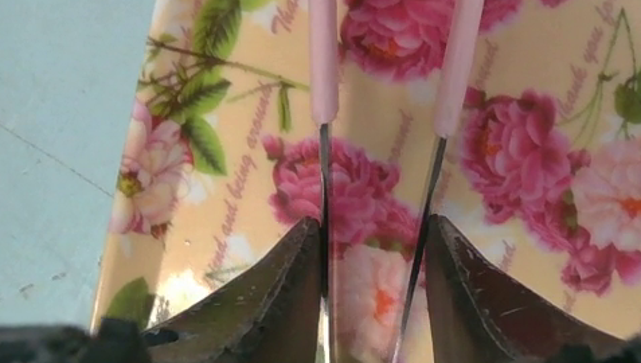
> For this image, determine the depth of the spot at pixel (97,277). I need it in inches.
The spot at pixel (97,277) sits about 7.0 inches away.
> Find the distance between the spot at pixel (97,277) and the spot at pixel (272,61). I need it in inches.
Close to 3.3 inches.
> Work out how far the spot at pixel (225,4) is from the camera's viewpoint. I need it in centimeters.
Somewhere near 15.0 centimeters.
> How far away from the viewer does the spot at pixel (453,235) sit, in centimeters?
Roughly 12.2 centimeters from the viewpoint.
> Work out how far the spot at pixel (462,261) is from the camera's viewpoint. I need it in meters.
Somewhere near 0.106 meters.
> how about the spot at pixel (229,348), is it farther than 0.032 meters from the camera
yep
